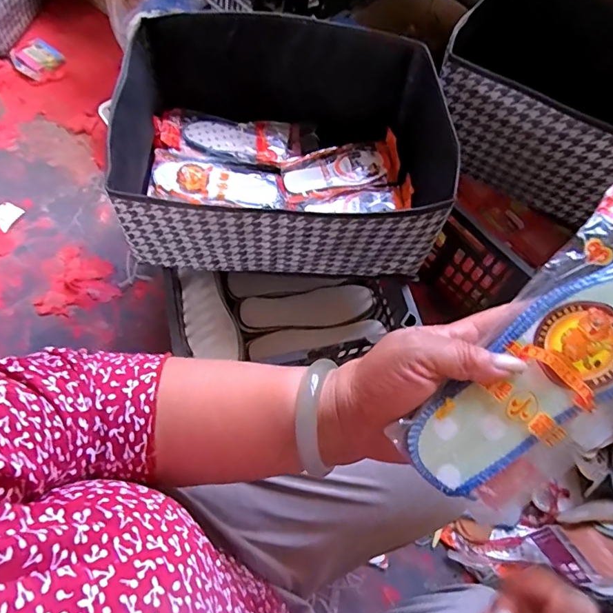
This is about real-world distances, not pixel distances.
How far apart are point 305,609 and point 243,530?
0.090m

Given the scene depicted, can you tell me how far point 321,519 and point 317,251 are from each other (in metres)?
0.330

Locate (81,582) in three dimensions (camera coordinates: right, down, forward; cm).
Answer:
(-9.8, 12.0, 20.0)

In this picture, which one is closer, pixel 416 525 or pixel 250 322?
pixel 416 525

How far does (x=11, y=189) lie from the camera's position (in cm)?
108.3

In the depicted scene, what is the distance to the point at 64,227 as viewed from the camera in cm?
101.4

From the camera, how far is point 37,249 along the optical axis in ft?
3.263

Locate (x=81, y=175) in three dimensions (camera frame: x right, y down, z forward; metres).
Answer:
(-0.521, -0.303, 1.086)

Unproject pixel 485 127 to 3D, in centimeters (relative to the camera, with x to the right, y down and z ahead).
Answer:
(27.1, -27.2, 70.7)

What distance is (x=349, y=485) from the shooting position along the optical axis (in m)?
0.388

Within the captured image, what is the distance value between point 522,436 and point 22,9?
157.8 cm

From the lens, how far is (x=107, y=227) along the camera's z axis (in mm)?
1023

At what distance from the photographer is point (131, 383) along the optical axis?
307mm

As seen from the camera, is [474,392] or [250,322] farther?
[250,322]

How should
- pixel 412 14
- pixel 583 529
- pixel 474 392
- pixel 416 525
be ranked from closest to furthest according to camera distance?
1. pixel 474 392
2. pixel 416 525
3. pixel 583 529
4. pixel 412 14

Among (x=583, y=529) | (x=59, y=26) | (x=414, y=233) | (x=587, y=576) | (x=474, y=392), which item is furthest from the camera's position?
(x=59, y=26)

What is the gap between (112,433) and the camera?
11.55 inches

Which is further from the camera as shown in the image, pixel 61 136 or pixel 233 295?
pixel 61 136

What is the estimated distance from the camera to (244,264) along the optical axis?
0.647 metres

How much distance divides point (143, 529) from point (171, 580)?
0.099ft

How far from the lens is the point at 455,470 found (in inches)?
10.21

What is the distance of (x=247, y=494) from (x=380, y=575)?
0.482 meters

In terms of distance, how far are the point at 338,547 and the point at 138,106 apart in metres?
0.593
